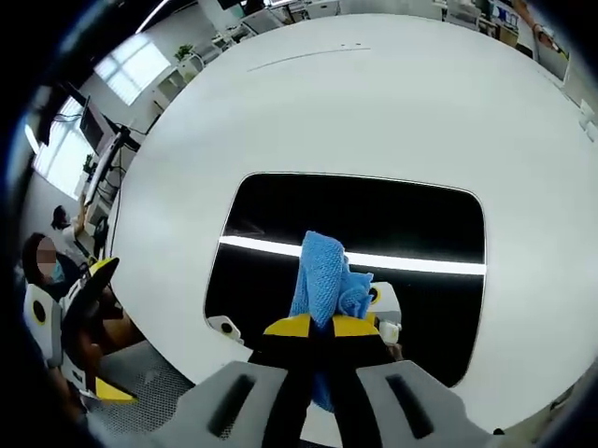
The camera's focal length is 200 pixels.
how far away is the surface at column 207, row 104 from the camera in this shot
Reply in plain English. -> Relative to the camera, the surface at column 207, row 104 sits at a depth of 0.317 m.
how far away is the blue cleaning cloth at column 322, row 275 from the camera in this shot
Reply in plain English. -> Relative to the camera, the blue cleaning cloth at column 322, row 275 sits at a depth of 0.102 m.
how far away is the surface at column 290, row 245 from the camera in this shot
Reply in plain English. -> Relative to the camera, the surface at column 290, row 245 sits at a depth of 0.155 m.
